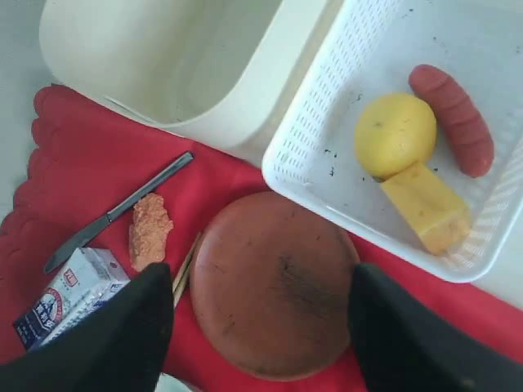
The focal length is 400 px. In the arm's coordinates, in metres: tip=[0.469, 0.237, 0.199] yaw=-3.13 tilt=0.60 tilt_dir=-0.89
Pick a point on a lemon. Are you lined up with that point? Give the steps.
Lemon: pixel (395, 135)
Going straight down, the gripper lands at: (362, 249)
Offset right in the image: about 0.027 m
Offset up in the image: about 0.082 m
Image right, in the arm's axes = (cos(yaw), sin(yaw)) = (cos(-3.13), sin(-3.13)) = (-1.000, -0.012)
Image up, in the arm's axes = (-sin(yaw), cos(yaw)) = (0.012, -1.000)
Move = offset right * image right + offset up * image up = 0.027 * (-1.000, -0.012) + 0.082 * (0.012, -1.000) = (-0.026, -0.082) m
Target = tip + move = (0.469, 0.237) + (-0.026, -0.082) = (0.443, 0.155) m
Distance to move = sqrt((-0.026)^2 + (-0.082)^2) = 0.086 m
Lined up (within 0.02 m)? 0.086 >= 0.02, so no
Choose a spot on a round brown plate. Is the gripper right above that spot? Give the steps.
Round brown plate: pixel (271, 269)
Going straight down, the gripper lands at: (362, 249)
Offset right in the image: about -0.075 m
Offset up in the image: about -0.020 m
Image right, in the arm's axes = (cos(yaw), sin(yaw)) = (cos(-3.13), sin(-3.13)) = (-1.000, -0.012)
Image up, in the arm's axes = (-sin(yaw), cos(yaw)) = (0.012, -1.000)
Move = offset right * image right + offset up * image up = -0.075 * (-1.000, -0.012) + (-0.020) * (0.012, -1.000) = (0.075, 0.021) m
Target = tip + move = (0.469, 0.237) + (0.075, 0.021) = (0.544, 0.258) m
Distance to move = sqrt(0.075^2 + 0.021^2) = 0.078 m
Lined up (within 0.02 m)? 0.078 >= 0.02, so no
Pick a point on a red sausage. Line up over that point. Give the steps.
Red sausage: pixel (462, 122)
Going straight down, the gripper lands at: (362, 249)
Offset right in the image: about 0.070 m
Offset up in the image: about 0.094 m
Image right, in the arm's axes = (cos(yaw), sin(yaw)) = (cos(-3.13), sin(-3.13)) = (-1.000, -0.012)
Image up, in the arm's axes = (-sin(yaw), cos(yaw)) = (0.012, -1.000)
Move = offset right * image right + offset up * image up = 0.070 * (-1.000, -0.012) + 0.094 * (0.012, -1.000) = (-0.069, -0.095) m
Target = tip + move = (0.469, 0.237) + (-0.069, -0.095) = (0.400, 0.142) m
Distance to move = sqrt((-0.069)^2 + (-0.095)^2) = 0.117 m
Lined up before moving (within 0.02 m)? 0.117 >= 0.02, so no
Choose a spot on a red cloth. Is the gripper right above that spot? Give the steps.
Red cloth: pixel (93, 157)
Going straight down, the gripper lands at: (362, 249)
Offset right in the image: about -0.280 m
Offset up in the image: about 0.085 m
Image right, in the arm's axes = (cos(yaw), sin(yaw)) = (cos(-3.13), sin(-3.13)) = (-1.000, -0.012)
Image up, in the arm's axes = (-sin(yaw), cos(yaw)) = (0.012, -1.000)
Move = offset right * image right + offset up * image up = -0.280 * (-1.000, -0.012) + 0.085 * (0.012, -1.000) = (0.281, -0.082) m
Target = tip + move = (0.469, 0.237) + (0.281, -0.082) = (0.750, 0.155) m
Distance to move = sqrt(0.281^2 + (-0.082)^2) = 0.293 m
Lined up (within 0.02 m)? 0.293 >= 0.02, so no
